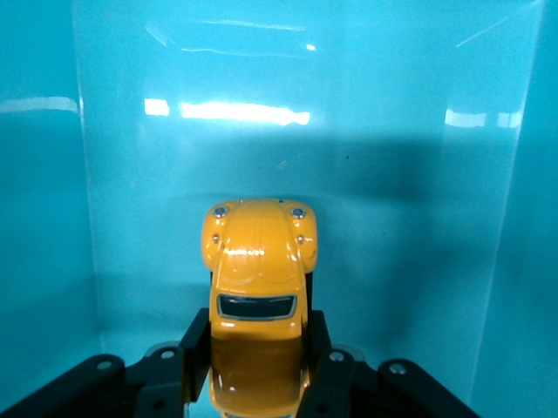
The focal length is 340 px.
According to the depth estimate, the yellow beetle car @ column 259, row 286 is thirteen centimetres from the camera.
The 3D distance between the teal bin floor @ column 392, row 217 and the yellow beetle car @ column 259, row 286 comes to nine centimetres.
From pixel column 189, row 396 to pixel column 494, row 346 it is sixteen centimetres.
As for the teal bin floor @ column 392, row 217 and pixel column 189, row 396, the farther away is the teal bin floor @ column 392, row 217.
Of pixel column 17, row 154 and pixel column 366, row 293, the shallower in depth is pixel column 17, row 154.
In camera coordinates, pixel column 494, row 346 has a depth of eighteen centimetres.
